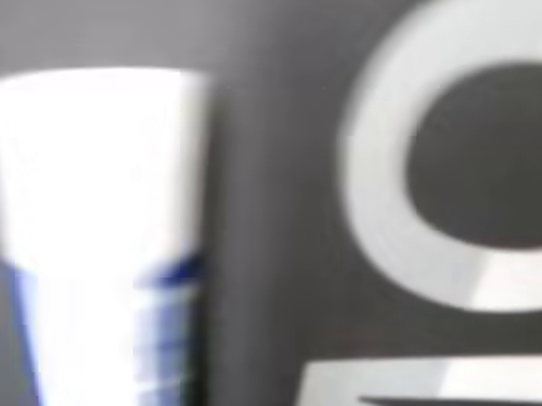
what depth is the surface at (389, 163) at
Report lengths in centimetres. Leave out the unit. 6.0
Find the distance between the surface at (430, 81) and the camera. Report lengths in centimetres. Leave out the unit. 5.7
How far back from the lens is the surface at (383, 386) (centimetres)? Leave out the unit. 7.1
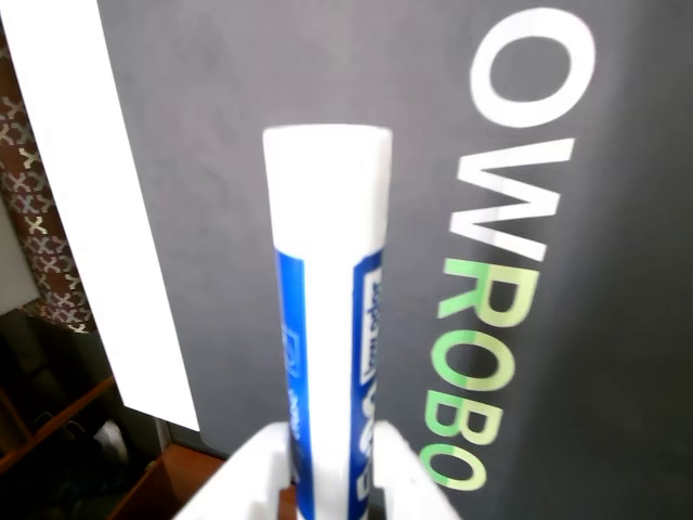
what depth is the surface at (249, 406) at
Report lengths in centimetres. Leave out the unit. 27.4
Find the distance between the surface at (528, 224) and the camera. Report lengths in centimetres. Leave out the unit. 15.7
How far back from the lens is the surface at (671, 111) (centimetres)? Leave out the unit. 12.5
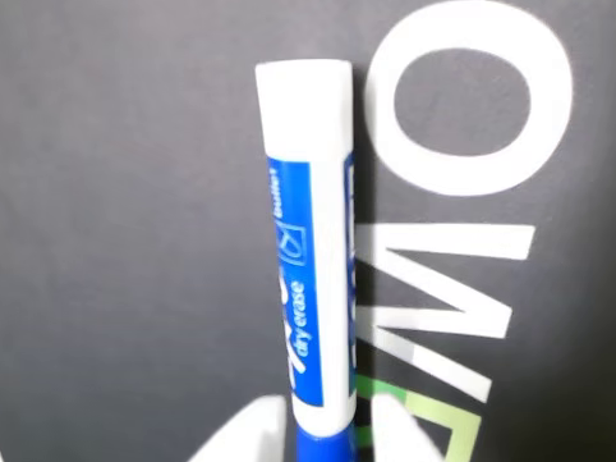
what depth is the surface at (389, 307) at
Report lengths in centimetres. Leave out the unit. 11.2
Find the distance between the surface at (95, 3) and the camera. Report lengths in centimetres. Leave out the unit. 10.9
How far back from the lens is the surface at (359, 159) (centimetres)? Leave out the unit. 9.9
